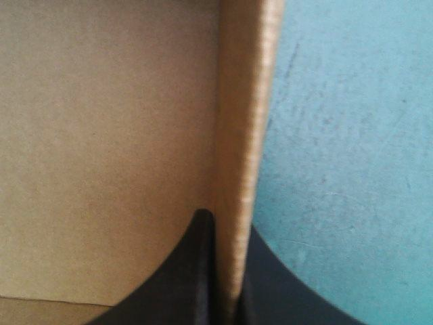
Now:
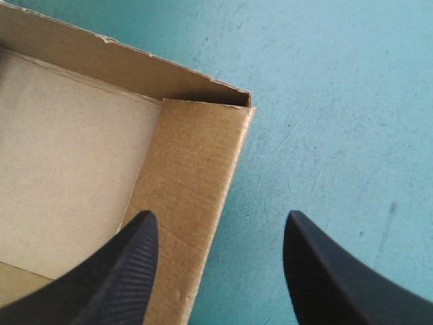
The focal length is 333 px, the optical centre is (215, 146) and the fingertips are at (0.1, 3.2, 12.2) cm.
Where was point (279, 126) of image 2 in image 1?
[389, 103]
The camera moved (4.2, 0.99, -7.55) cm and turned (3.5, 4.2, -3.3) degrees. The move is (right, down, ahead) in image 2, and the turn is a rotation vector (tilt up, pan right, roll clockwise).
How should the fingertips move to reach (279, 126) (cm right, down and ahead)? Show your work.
Same point in image 1: (389, 103)
Lens distortion: small
Without the rotation = (389, 103) rotated by (-3.5, -4.2, 3.3) degrees = (360, 134)
Disparity in x = 360 - 279 = 81 px
Pixels from centre = 360 - 215 = 145 px
Depth = (focal length * move right - pixels from centre * move ahead) / disparity = (333 * 4.2 - 145 * (-7.55)) / 81 = (1398.6 - (-1094.75)) / 81 = 2493.35 / 81 = 30.8 cm
Right of the camera = (x - centre x) * depth / focal length = (279 - 215) * 30.8 / 333 = 5.9 cm
Down from the camera = (y - centre y) * depth / focal length = (126 - 146) * 30.8 / 333 = -1.8 cm
From the fingertips = (right, down, depth) - fingertips = (5.9, -1.8, 30.8) - (0.1, 3.2, 12.2) = (5.8, -5.0, 18.6) cm
Is that point where the fingertips would close? no
